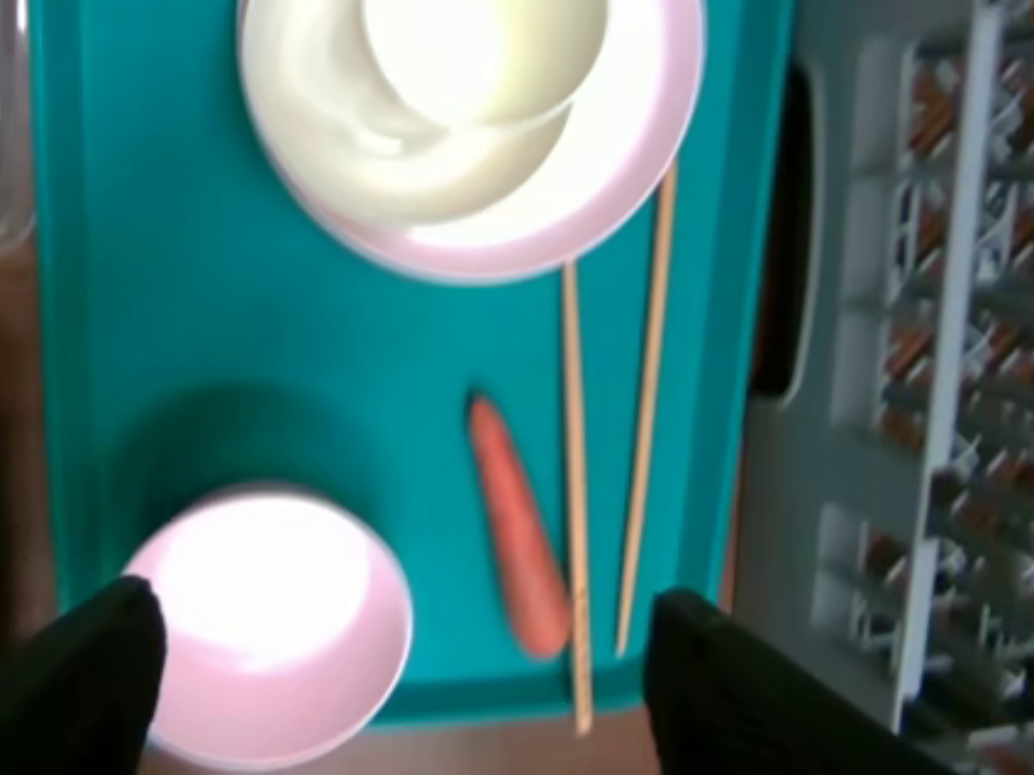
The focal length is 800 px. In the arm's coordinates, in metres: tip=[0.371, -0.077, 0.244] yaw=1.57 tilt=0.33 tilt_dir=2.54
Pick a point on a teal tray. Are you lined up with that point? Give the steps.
Teal tray: at (262, 361)
Spot straight below the gripper: (293, 313)
Error right in the image ≈ -0.014 m
Error up in the image ≈ -0.020 m
Image right, in the arm's axes = (cos(yaw), sin(yaw)) = (cos(1.57), sin(1.57)) = (0.001, 1.000)
Image up, in the arm's axes = (-sin(yaw), cos(yaw)) = (-1.000, 0.001)
Move = error right · image right + error up · image up = -0.014 · (0.001, 1.000) + (-0.020) · (-1.000, 0.001) = (0.020, -0.014) m
Target = tip + move = (0.371, -0.077) + (0.020, -0.014) = (0.391, -0.091) m
Distance to move = √(0.020² + (-0.014)²) = 0.024 m
Lined up (within 0.02 m)? 0.024 ≥ 0.02, so no
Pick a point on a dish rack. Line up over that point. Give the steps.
Dish rack: at (1020, 149)
Spot straight below the gripper: (293, 313)
Error right in the image ≈ 0.335 m
Error up in the image ≈ 0.074 m
Image right, in the arm's axes = (cos(yaw), sin(yaw)) = (cos(1.57), sin(1.57)) = (0.001, 1.000)
Image up, in the arm's axes = (-sin(yaw), cos(yaw)) = (-1.000, 0.001)
Move = error right · image right + error up · image up = 0.335 · (0.001, 1.000) + 0.074 · (-1.000, 0.001) = (-0.074, 0.335) m
Target = tip + move = (0.371, -0.077) + (-0.074, 0.335) = (0.297, 0.258) m
Distance to move = √((-0.074)² + 0.335²) = 0.343 m
Already lined up (within 0.02 m)? 0.343 ≥ 0.02, so no
